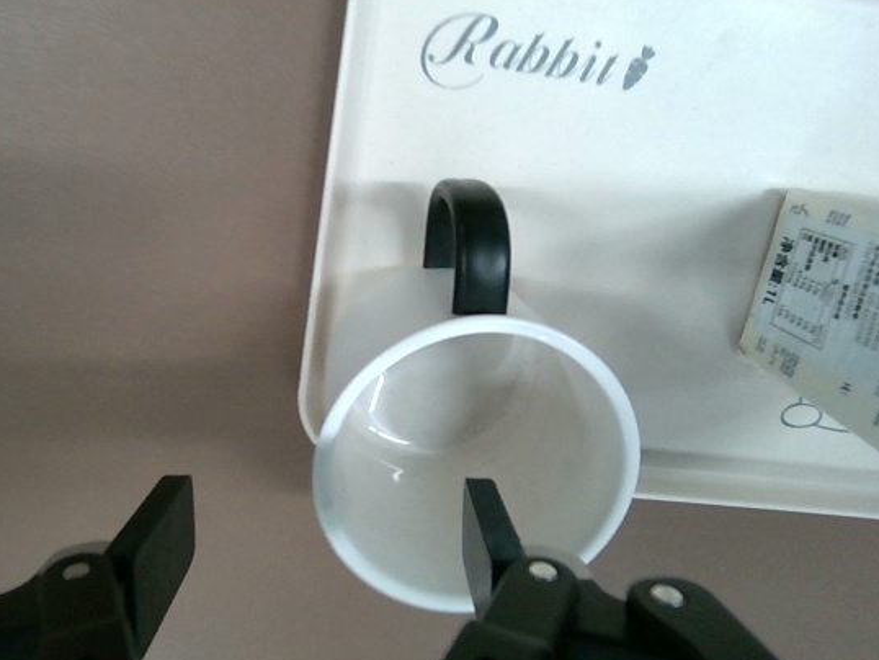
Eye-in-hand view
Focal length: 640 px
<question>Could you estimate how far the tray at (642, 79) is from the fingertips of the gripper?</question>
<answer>7.7 inches</answer>
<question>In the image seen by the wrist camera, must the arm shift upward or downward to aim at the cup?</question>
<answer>up</answer>
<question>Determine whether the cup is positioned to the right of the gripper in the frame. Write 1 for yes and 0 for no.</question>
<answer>1</answer>
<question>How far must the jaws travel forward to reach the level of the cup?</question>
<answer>4.0 inches</answer>
